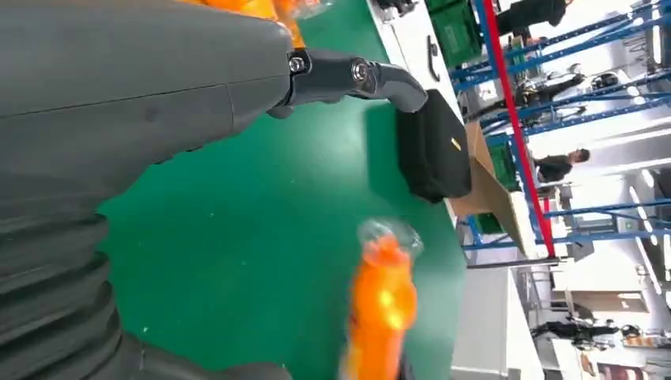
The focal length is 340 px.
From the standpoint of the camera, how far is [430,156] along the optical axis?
2.288 ft

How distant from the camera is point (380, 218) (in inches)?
24.87
